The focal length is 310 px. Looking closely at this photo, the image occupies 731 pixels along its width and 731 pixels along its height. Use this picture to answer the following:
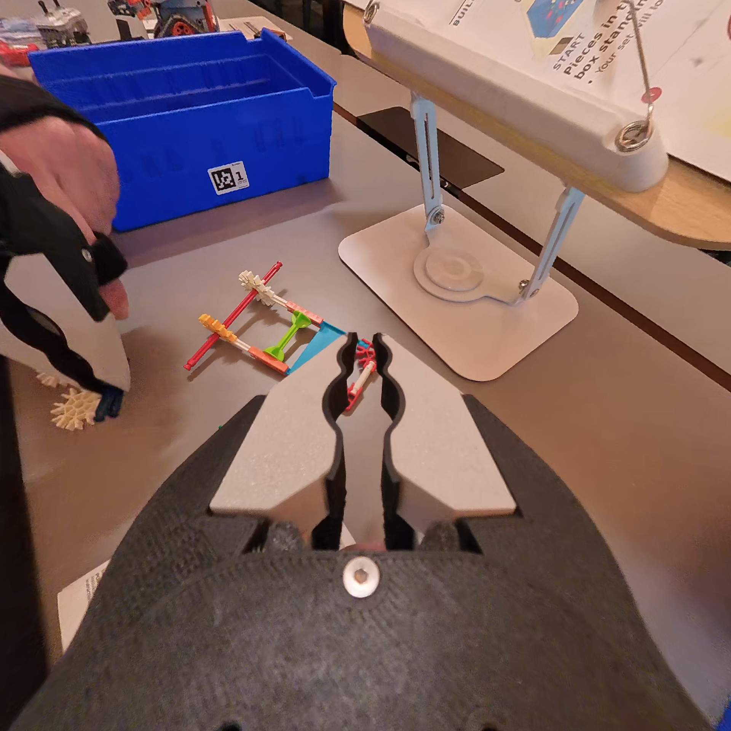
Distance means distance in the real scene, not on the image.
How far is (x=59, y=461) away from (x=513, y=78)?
1.196ft

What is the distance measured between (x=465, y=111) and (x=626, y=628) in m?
0.24

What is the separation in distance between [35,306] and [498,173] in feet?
1.73

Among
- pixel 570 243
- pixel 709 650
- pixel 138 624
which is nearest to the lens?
pixel 138 624

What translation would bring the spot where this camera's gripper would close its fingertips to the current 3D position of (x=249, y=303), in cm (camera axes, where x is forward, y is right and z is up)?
(15.0, -11.5, 4.7)

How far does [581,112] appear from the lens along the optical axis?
13.2 cm

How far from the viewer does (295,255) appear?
13.42 inches

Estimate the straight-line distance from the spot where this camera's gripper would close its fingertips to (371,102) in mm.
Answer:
612

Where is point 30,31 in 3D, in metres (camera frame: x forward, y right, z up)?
(0.684, -0.748, 0.746)

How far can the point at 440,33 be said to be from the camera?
192mm

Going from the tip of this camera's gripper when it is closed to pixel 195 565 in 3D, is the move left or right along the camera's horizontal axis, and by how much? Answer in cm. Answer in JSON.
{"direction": "left", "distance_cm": 3.1}

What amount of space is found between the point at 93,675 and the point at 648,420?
34.2 cm

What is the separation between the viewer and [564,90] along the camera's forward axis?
136 mm

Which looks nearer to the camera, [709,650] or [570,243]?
[709,650]

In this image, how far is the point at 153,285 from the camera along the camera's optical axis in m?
0.31

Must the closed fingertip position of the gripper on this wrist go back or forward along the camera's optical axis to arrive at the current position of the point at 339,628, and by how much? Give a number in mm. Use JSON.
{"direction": "back", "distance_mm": 109}

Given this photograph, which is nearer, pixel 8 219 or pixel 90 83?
pixel 8 219

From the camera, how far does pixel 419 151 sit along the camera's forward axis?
0.28m

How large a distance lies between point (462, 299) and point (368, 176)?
25.2cm

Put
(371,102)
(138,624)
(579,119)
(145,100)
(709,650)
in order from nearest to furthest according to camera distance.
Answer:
1. (138,624)
2. (579,119)
3. (709,650)
4. (145,100)
5. (371,102)

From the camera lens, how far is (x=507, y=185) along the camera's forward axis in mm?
431

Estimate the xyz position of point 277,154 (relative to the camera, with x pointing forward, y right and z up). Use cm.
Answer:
(36.2, -10.4, 25.0)

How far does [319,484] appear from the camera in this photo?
68 mm

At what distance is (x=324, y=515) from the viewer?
0.08 m

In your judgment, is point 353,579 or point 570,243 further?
point 570,243

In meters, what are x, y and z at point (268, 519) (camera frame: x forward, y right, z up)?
(0.062, -0.020, -0.031)
